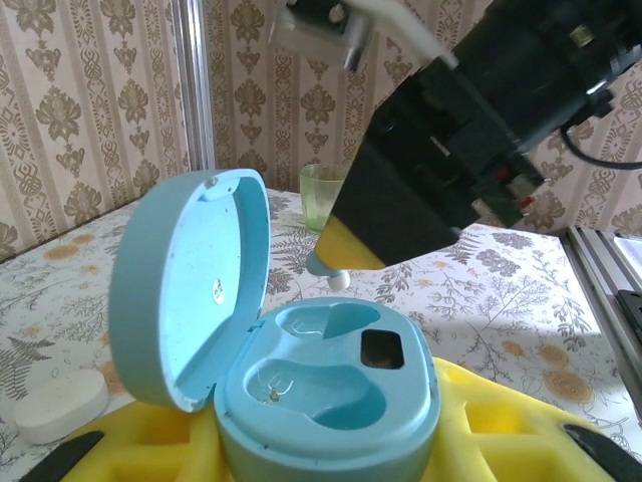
What's the spatial distance between the charging case located at column 321, row 397 and the point at column 279, row 292? -> Measured point to point, the charging case located at column 321, row 397 and the point at column 279, row 292 are 39.9 centimeters apart.
Is the charging case located at column 321, row 397 more distant from the camera than 10 centimeters? -> No.
Compared with the point at column 279, row 292, is the point at column 276, row 353 closer to the camera? -> Yes.
I'm trying to tell which is farther from the camera, the point at column 466, row 391 or the point at column 358, row 233. -> Measured from the camera, the farther of the point at column 466, row 391 and the point at column 358, row 233 is the point at column 358, row 233.
From the camera's point of view, is the point at column 136, row 99 more than 100 centimeters away? -> No.
Estimate the distance from the camera to the point at column 558, row 126. -> The point at column 558, row 126 lies at roughly 16.0 centimeters from the camera.
